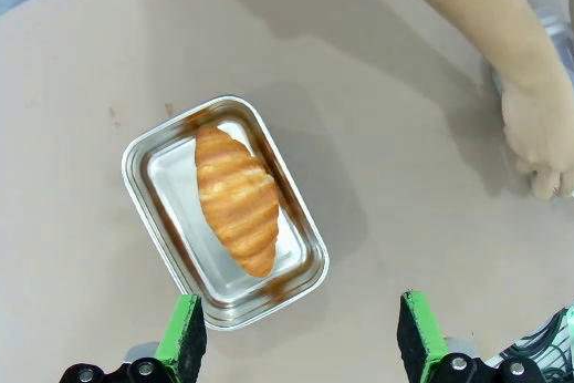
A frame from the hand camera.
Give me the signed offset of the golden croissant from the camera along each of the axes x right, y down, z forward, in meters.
(-0.043, -0.001, 0.338)
